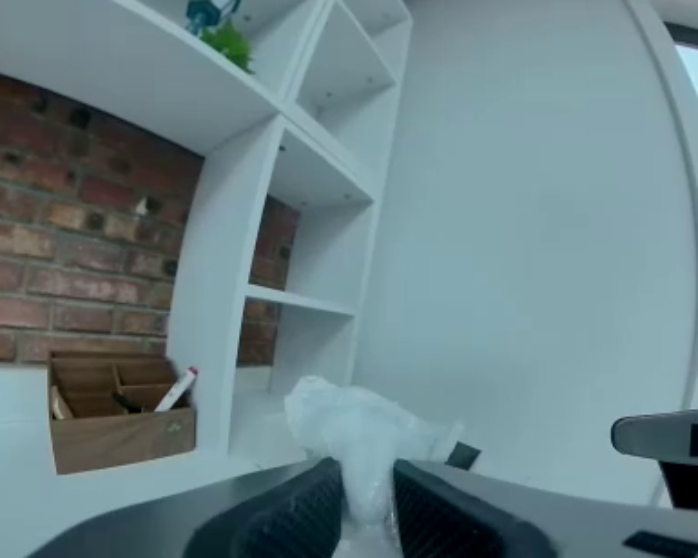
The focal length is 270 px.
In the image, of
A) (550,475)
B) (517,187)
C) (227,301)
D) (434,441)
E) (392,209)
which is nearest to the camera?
(434,441)

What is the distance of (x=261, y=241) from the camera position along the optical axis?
2.348ft

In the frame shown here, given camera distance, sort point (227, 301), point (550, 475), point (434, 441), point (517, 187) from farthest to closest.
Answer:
point (517, 187) > point (550, 475) > point (227, 301) > point (434, 441)

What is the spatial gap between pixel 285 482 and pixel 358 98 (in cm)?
82.3

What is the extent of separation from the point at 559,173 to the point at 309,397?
0.746 m

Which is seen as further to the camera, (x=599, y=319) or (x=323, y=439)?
(x=599, y=319)

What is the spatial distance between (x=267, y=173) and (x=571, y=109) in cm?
77.8

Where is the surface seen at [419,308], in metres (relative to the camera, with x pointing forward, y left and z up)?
(0.668, -0.177, -0.073)

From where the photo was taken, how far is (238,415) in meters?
0.464

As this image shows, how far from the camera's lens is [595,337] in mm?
440

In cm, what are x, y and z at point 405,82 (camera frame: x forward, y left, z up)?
(86.3, -18.4, 69.0)

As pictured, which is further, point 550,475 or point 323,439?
point 550,475

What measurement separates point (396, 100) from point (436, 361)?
2.136 ft

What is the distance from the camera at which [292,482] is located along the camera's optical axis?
73mm

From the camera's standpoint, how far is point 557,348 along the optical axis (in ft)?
1.568

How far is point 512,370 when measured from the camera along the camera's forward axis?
1.700 ft

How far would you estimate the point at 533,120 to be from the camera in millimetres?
605

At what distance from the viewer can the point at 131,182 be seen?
450 mm

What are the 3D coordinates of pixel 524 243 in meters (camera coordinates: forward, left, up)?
(0.565, -0.399, 0.092)

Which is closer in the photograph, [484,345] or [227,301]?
[227,301]

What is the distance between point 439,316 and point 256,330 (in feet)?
1.576

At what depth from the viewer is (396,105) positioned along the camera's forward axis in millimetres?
636

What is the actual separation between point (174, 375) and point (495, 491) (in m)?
0.461
